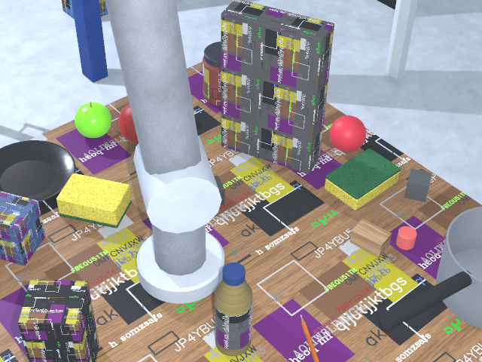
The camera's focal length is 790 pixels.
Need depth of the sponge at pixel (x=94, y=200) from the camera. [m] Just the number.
1.3
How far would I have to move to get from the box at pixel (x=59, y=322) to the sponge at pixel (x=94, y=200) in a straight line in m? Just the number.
0.3
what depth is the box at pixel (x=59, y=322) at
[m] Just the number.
1.0
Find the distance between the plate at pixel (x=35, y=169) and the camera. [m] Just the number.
1.4
